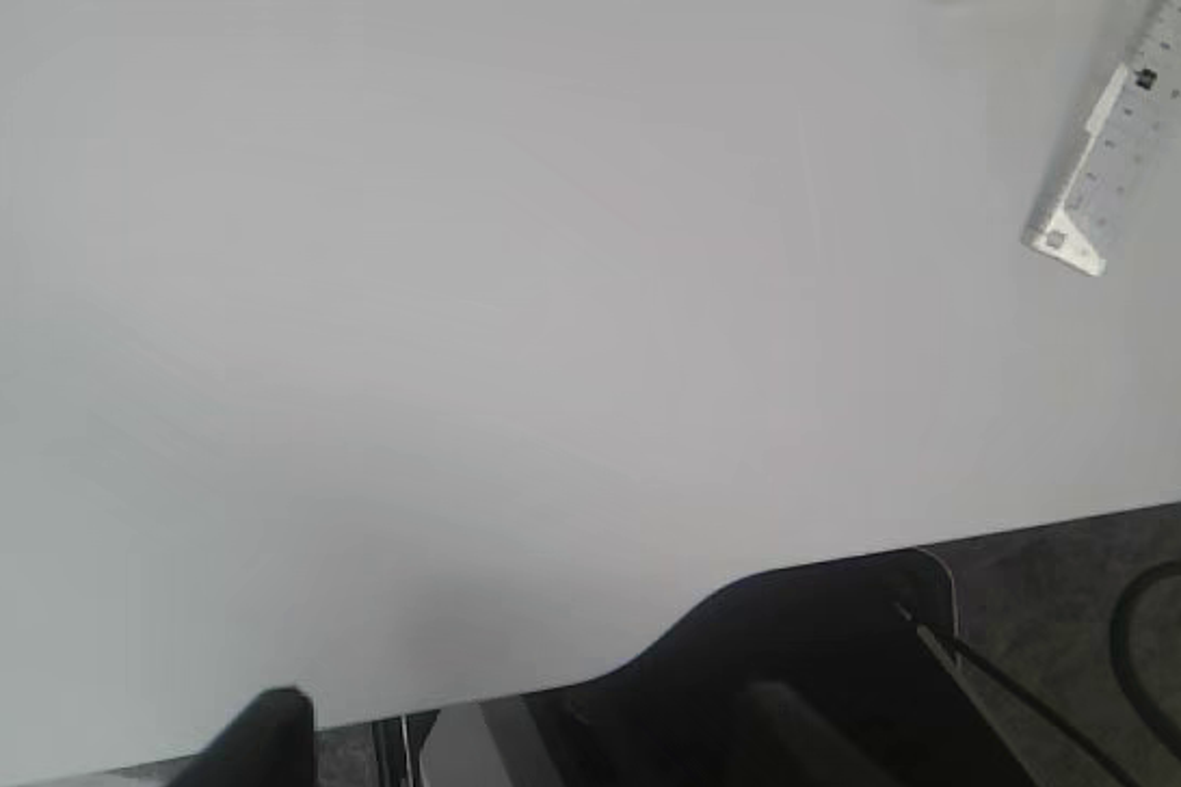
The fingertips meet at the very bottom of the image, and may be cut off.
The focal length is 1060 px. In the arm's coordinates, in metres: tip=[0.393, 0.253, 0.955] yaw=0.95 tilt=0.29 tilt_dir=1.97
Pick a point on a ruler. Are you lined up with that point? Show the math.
Ruler: pixel (1112, 163)
Going straight down, the gripper lands at: (411, 512)
Offset right in the image: about 0.215 m
Offset up in the image: about 0.105 m
Image right, in the arm's axes = (cos(yaw), sin(yaw)) = (cos(0.95), sin(0.95)) = (0.582, 0.813)
Image up, in the arm's axes = (-sin(yaw), cos(yaw)) = (-0.813, 0.582)
Move = offset right * image right + offset up * image up = 0.215 * (0.582, 0.813) + 0.105 * (-0.813, 0.582) = (0.040, 0.236) m
New position = tip + move = (0.393, 0.253) + (0.040, 0.236) = (0.433, 0.489) m
Distance to move = sqrt(0.040^2 + 0.236^2) = 0.239 m
Lined up (within 0.02 m)? 0.239 >= 0.02, so no
